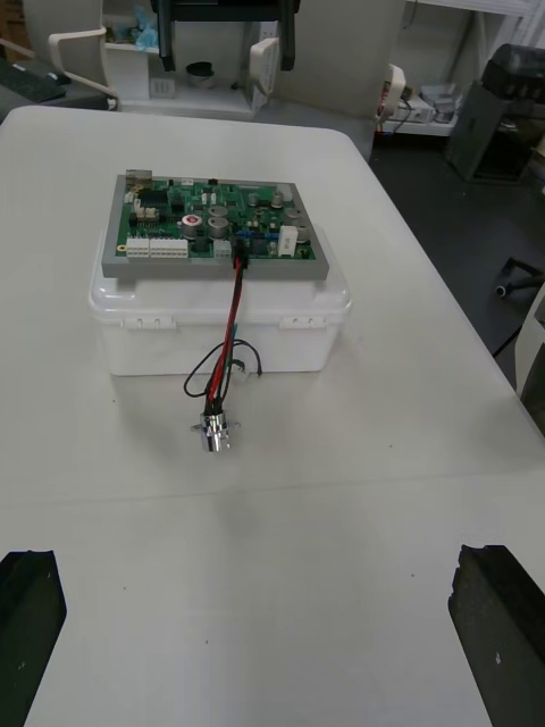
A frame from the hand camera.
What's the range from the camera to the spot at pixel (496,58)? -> About 2.39 m
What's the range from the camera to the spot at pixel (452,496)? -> About 0.43 m
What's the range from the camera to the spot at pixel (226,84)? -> About 2.64 m
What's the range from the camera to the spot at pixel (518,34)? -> About 2.47 m
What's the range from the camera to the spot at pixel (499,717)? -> About 0.09 m
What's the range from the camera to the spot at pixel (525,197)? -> About 2.68 m
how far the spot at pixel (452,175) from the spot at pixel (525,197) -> About 0.45 m
